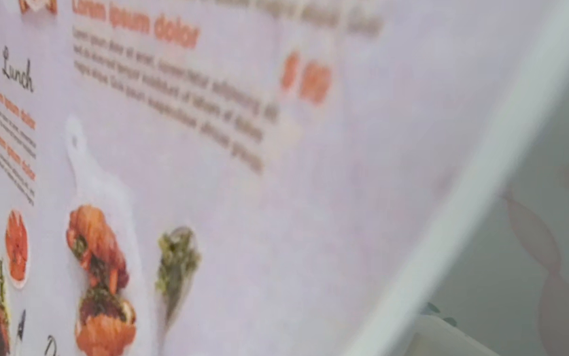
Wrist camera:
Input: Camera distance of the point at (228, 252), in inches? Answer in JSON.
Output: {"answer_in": 2.6}
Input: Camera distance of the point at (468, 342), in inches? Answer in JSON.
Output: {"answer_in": 10.4}
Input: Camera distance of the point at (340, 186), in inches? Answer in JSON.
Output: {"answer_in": 2.2}
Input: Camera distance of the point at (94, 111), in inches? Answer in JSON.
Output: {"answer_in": 3.8}
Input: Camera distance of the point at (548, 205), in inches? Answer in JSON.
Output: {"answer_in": 17.5}
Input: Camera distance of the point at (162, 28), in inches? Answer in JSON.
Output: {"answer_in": 3.0}
